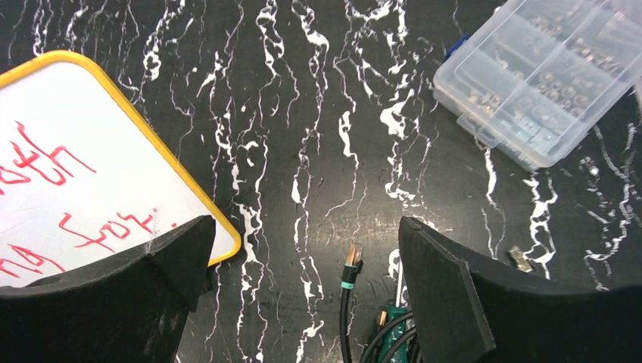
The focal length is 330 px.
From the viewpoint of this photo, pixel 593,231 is 299 millimetres away.
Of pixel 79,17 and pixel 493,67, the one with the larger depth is pixel 79,17.
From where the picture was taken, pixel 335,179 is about 349 millimetres away.
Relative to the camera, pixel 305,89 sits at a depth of 380 millimetres.
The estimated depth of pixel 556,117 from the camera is 289 millimetres.
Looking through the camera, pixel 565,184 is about 313 millimetres away.
